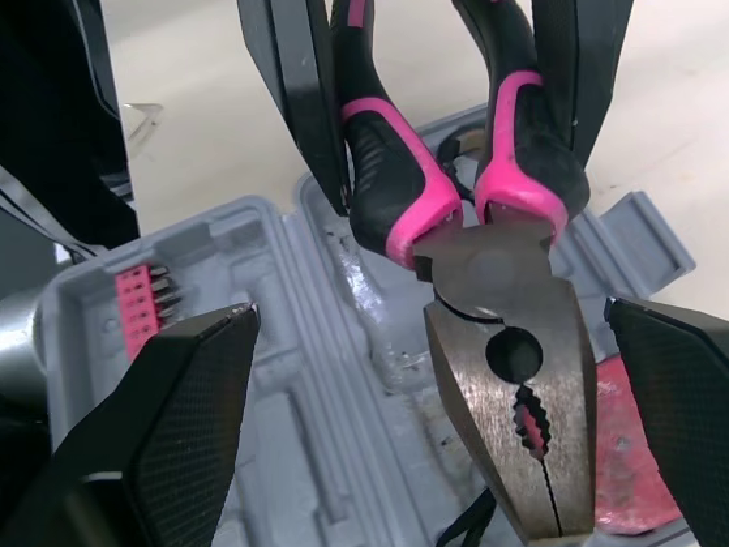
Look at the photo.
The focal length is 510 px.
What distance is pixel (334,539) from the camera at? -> 8 inches
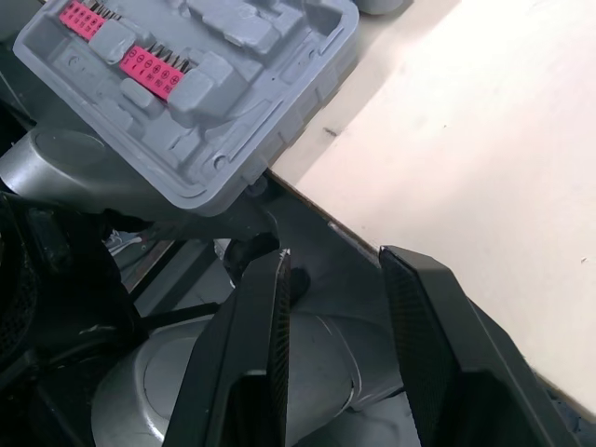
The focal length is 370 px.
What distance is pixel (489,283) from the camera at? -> 5 inches
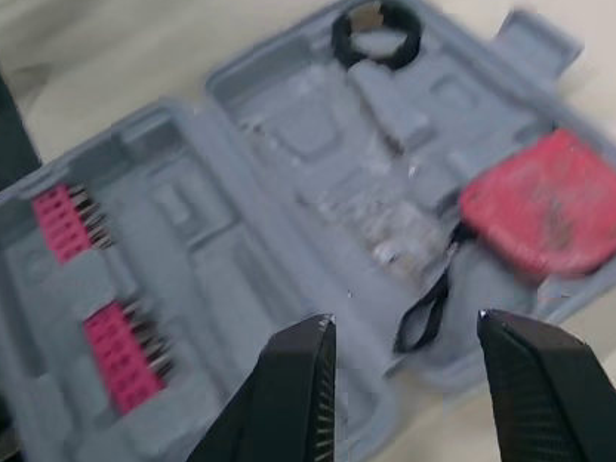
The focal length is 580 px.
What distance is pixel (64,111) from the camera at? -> 14 inches
